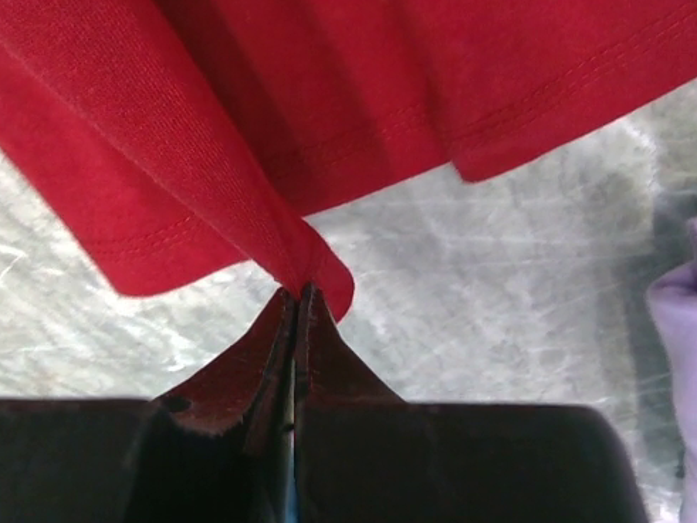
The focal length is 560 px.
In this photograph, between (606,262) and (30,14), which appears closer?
(30,14)

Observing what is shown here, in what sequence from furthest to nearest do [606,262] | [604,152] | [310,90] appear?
[606,262], [604,152], [310,90]

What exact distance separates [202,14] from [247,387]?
0.103 m

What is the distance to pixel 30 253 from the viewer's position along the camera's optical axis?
0.202 metres

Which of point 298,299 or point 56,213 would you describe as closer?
point 298,299

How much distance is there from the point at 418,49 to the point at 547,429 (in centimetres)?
13.2

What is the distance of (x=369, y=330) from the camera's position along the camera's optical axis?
236mm

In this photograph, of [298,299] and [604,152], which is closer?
[298,299]

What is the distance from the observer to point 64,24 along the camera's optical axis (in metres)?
0.102

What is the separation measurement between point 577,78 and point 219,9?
96 mm

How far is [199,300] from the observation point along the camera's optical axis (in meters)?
0.222

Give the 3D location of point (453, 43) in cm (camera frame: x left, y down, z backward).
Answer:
(-2.7, -5.7, -14.4)

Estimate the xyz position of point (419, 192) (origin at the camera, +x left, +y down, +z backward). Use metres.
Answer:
(-0.023, -0.023, -0.186)

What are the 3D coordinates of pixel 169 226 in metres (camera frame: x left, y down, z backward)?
(0.060, -0.012, -0.185)

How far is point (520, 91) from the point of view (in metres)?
0.152

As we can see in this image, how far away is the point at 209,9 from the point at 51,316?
6.03 inches

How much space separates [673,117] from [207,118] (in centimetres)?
13.8

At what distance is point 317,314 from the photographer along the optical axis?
0.392 ft

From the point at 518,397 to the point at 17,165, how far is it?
23.3 cm

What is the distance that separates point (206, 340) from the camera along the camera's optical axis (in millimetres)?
240

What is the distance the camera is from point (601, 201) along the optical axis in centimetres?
19.0

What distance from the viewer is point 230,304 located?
0.224 metres

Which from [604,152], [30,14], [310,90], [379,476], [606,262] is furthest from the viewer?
[606,262]
